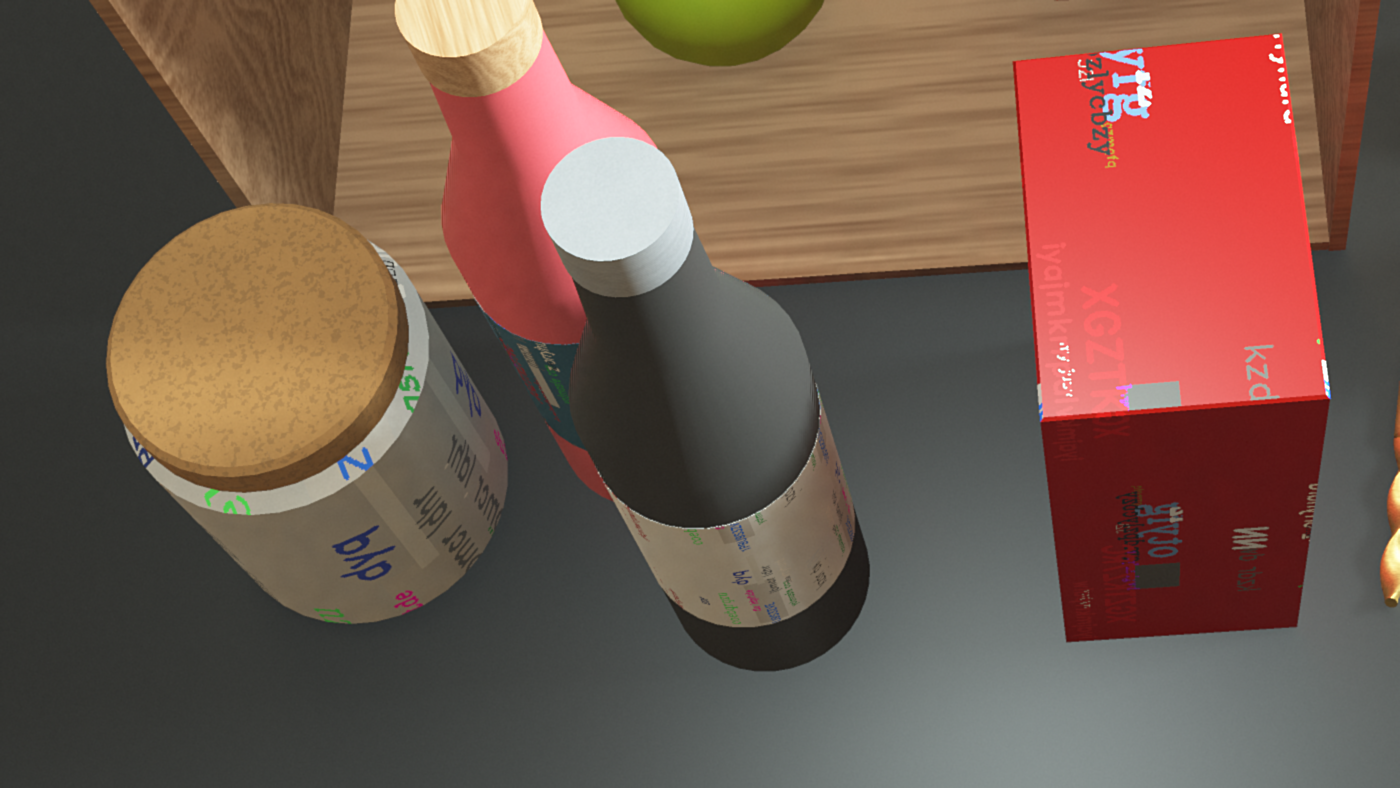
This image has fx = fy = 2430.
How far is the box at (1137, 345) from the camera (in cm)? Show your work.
Real size ~ 6.5 cm
Edge pixels: (1035, 356), (1320, 327)
Size in the image = sqrt((1320 - 1035)**2 + (356 - 327)**2) = 286 px
Distance from the camera = focal length * real size / size in the image = 2430 * 6.5 / 286 = 55.2 cm
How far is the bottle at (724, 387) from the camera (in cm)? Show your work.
Real size ~ 5.8 cm
Edge pixels: (592, 458), (803, 346)
Size in the image = sqrt((803 - 592)**2 + (458 - 346)**2) = 239 px
Distance from the camera = focal length * real size / size in the image = 2430 * 5.8 / 239 = 59.0 cm
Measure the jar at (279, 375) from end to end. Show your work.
Real size ~ 13.5 cm
Edge pixels: (158, 251), (469, 568)
Size in the image = sqrt((469 - 158)**2 + (568 - 251)**2) = 444 px
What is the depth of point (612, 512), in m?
0.739
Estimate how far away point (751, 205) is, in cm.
77.0
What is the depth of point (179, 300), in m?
0.661
